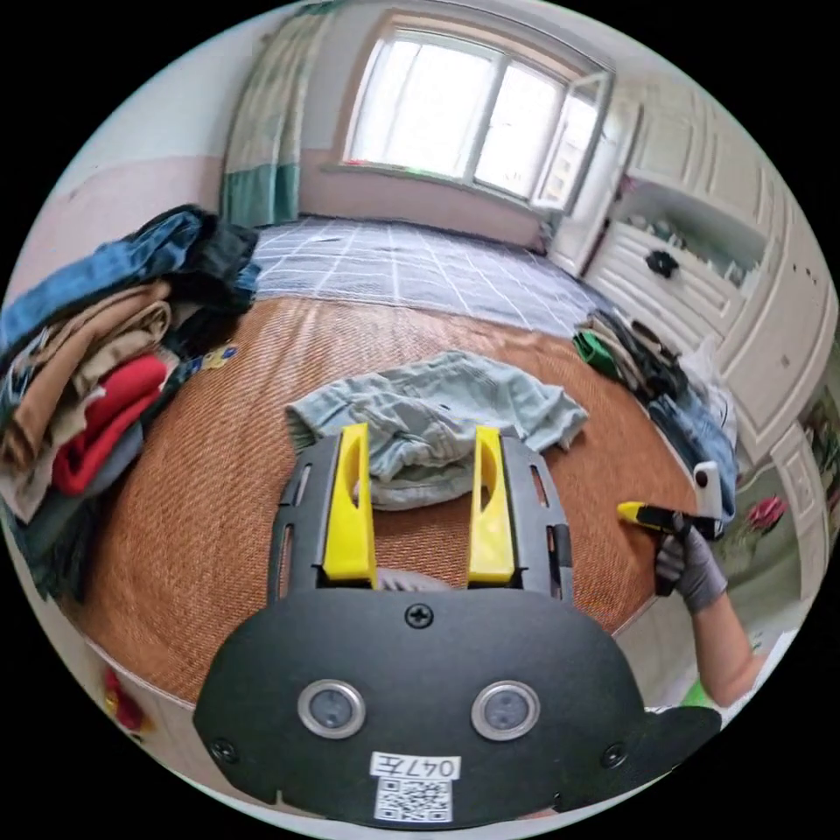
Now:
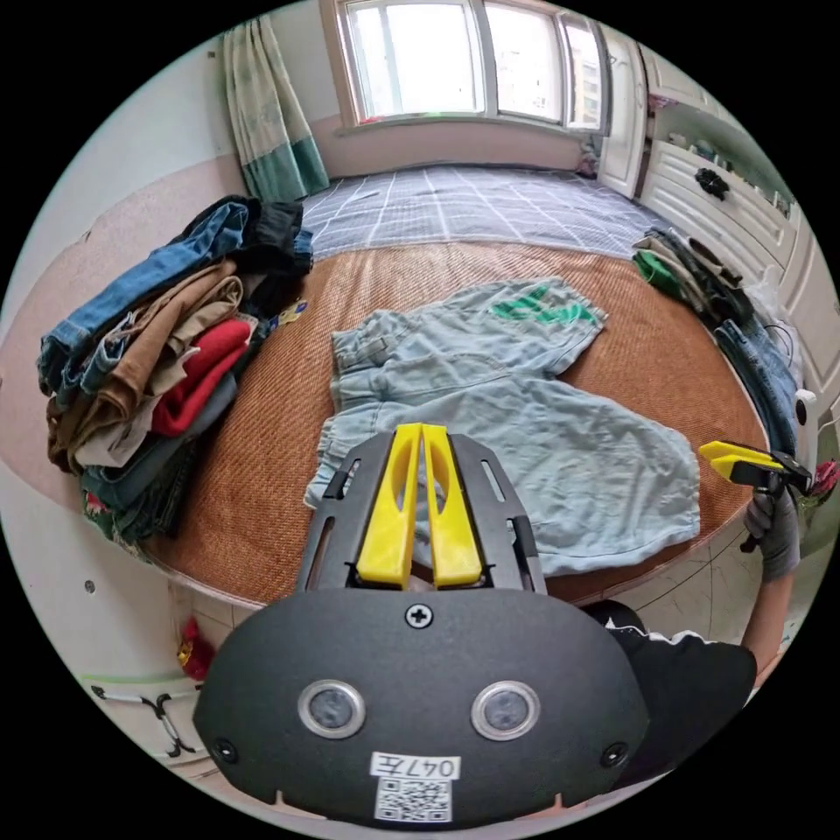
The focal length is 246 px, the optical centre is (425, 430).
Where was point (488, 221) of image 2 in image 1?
[439, 289]
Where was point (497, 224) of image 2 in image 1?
[447, 293]
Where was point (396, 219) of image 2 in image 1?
[351, 270]
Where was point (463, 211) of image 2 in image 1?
[417, 274]
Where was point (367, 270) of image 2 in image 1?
[307, 323]
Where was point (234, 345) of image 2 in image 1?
[145, 389]
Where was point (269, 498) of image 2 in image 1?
[171, 591]
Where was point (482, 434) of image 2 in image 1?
hidden
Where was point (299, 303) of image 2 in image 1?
[228, 346]
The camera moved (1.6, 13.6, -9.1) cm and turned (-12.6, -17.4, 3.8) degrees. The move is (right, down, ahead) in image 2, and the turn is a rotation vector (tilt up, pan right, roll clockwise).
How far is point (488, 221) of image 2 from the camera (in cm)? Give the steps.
Same point in image 1: (439, 289)
Lens distortion: too large to triangulate
Depth ≈ 148.2 cm
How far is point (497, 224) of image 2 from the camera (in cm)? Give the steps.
Same point in image 1: (447, 293)
Lens distortion: too large to triangulate
Depth ≈ 145.7 cm
